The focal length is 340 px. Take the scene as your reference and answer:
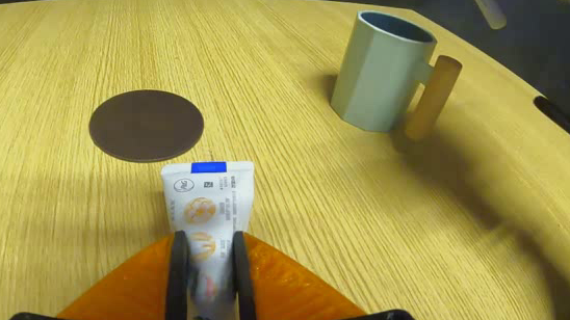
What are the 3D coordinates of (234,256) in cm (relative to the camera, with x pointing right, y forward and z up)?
(-2.0, 13.9, -4.8)

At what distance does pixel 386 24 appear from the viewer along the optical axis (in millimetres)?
299

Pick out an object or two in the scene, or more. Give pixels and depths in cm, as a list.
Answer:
- round brown coaster (146, 126): 25.1 cm
- pale blue cup (382, 73): 28.0 cm

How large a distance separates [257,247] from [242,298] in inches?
1.57

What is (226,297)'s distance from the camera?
131mm

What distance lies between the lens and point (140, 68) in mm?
311

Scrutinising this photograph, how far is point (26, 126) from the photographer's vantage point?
0.696 feet

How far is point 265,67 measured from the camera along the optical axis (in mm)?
368

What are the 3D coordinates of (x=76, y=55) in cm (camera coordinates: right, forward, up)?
(-22.9, 29.8, 12.6)

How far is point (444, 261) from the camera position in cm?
22.5

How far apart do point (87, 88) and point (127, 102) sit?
47mm

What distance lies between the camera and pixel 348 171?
272 millimetres

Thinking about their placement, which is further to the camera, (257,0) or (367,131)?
(257,0)

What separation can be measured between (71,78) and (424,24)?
29.60 inches

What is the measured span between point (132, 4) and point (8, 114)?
34.1 centimetres

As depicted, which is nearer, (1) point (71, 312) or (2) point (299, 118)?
(1) point (71, 312)

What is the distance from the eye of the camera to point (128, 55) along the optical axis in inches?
12.65

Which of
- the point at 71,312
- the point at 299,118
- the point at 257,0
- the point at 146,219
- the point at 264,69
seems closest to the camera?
the point at 71,312
